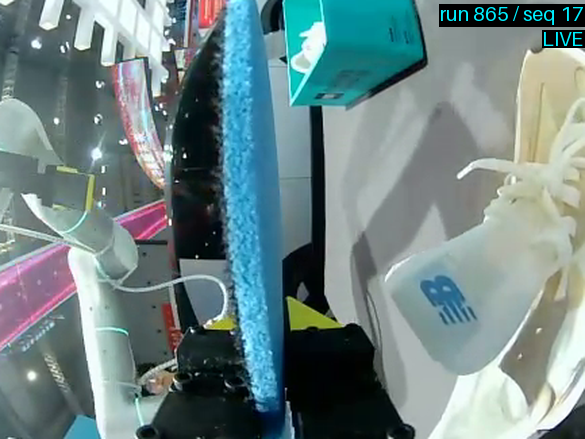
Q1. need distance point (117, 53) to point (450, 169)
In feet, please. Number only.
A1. 25.1

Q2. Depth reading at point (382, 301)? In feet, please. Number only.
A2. 1.7

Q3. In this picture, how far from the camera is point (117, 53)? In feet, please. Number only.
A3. 16.9

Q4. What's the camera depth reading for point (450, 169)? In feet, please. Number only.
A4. 1.0

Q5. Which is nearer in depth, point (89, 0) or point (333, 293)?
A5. point (333, 293)

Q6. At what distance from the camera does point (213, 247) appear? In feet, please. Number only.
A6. 9.0

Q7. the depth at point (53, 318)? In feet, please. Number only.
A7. 12.7

